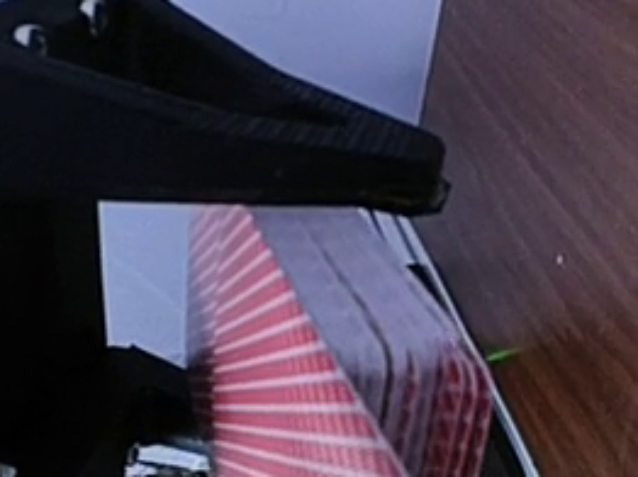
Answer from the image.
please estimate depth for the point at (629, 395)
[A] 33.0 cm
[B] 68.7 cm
A
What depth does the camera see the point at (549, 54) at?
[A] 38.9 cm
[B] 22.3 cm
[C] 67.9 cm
A
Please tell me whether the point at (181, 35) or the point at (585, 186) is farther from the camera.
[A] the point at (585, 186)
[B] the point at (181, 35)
A
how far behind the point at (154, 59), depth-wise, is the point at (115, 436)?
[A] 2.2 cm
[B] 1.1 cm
A
